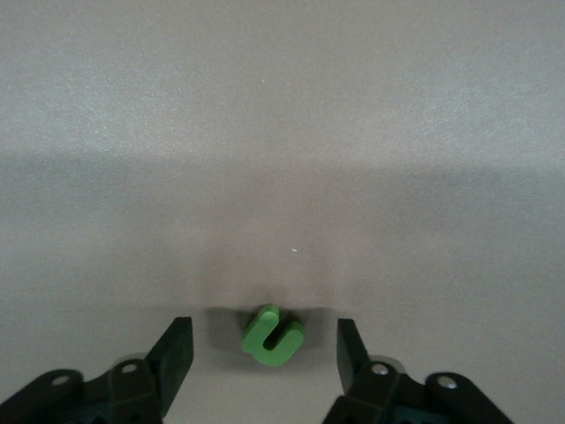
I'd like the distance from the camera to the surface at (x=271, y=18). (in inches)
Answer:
5.6 inches.
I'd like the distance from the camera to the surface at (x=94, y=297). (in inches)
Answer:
6.5 inches.
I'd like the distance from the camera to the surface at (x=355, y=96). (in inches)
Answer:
5.8 inches.
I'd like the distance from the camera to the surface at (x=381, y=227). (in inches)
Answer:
6.2 inches.
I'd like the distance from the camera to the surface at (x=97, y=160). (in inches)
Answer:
6.1 inches.
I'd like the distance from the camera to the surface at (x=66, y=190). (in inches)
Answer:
6.2 inches.
